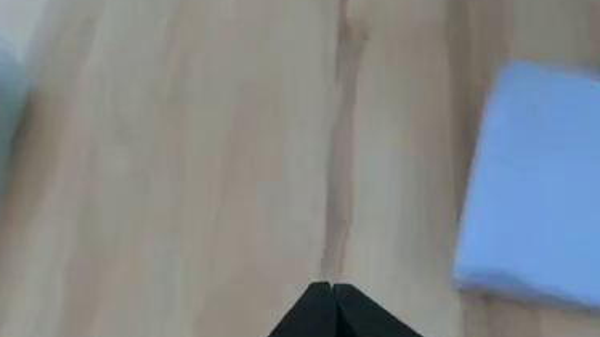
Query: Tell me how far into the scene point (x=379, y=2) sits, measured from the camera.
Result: about 24.2 cm
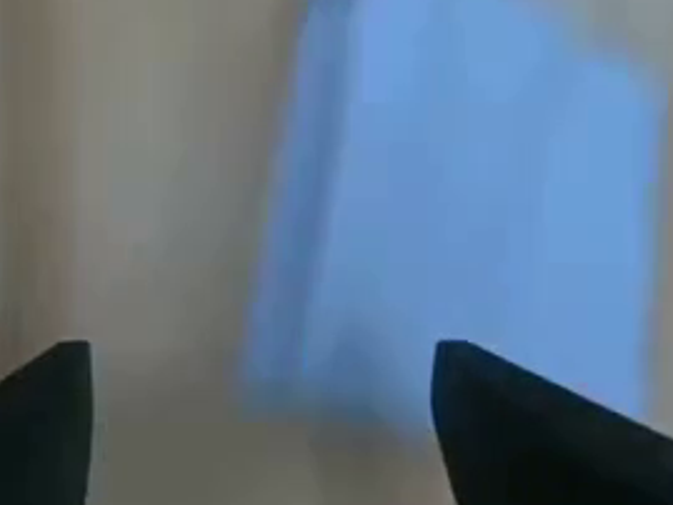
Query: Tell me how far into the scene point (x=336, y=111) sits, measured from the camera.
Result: about 13.6 cm
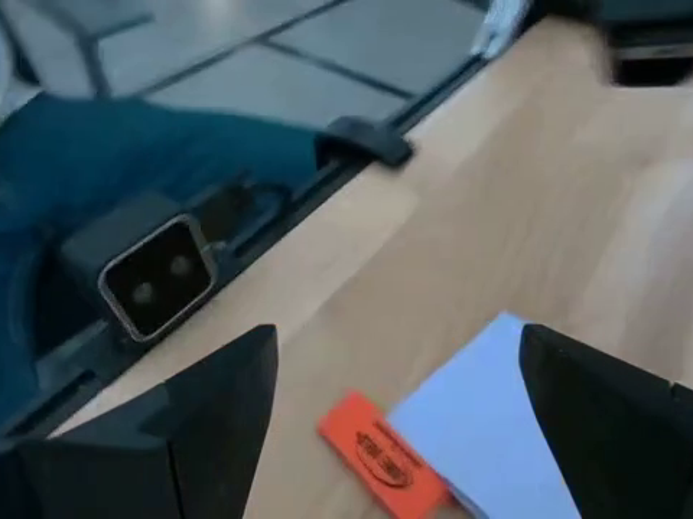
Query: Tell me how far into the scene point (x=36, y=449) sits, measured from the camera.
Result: about 3.7 cm
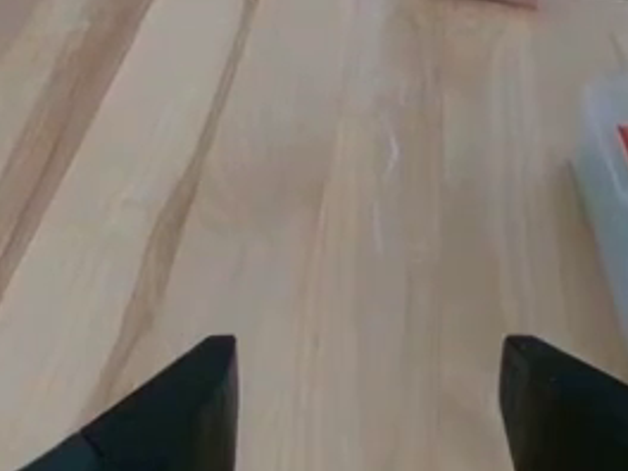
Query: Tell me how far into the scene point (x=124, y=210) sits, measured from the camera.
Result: about 26.9 cm
